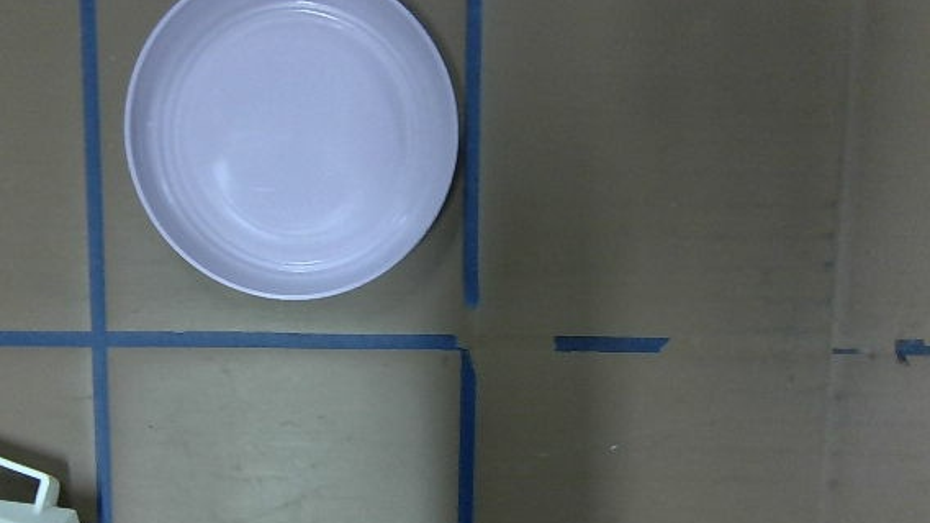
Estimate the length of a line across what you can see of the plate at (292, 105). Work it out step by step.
True size ≈ 20.1 cm
Edges: (125, 130), (457, 130)
Size in pixels = 457 - 125 = 332 px
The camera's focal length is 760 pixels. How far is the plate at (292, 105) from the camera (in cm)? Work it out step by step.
Distance = focal length · true size / size in pixels = 760 · 20.1 / 332 = 46.0 cm
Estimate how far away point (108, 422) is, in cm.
49.7
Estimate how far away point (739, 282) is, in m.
0.491
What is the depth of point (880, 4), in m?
0.473
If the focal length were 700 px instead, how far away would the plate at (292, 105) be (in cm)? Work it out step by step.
Distance = focal length · true size / size in pixels = 700 · 20.1 / 332 = 42.4 cm
